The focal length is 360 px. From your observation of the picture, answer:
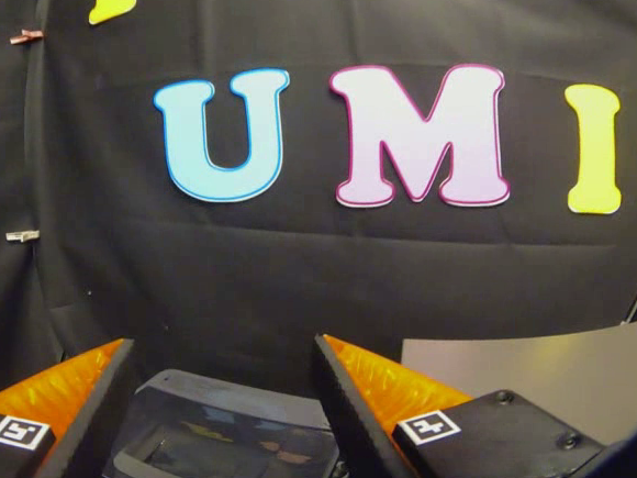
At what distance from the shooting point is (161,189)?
788 millimetres

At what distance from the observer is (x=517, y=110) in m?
0.607

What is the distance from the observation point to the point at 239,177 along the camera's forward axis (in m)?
0.749

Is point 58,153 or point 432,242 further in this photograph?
point 58,153

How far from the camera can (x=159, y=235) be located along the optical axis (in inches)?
32.13

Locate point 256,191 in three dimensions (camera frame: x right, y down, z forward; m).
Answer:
(-0.130, -0.115, 0.749)

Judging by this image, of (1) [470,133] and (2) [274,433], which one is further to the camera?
(1) [470,133]

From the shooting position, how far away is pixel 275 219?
2.473 feet

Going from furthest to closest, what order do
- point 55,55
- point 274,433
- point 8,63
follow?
1. point 55,55
2. point 8,63
3. point 274,433

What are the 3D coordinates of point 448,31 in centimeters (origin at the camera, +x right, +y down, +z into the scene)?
(30.4, -46.3, 59.3)

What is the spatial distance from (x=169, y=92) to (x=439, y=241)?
709 mm

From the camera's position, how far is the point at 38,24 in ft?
2.264

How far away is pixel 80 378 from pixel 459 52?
2.603ft

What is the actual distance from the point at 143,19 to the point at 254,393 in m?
1.003

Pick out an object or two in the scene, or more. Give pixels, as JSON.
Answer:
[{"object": "small grey washing machine", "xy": [218, 460]}, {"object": "pale grey board", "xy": [547, 378]}]

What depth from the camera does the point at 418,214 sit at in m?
0.698

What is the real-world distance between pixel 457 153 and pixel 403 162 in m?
0.113

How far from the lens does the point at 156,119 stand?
2.451ft
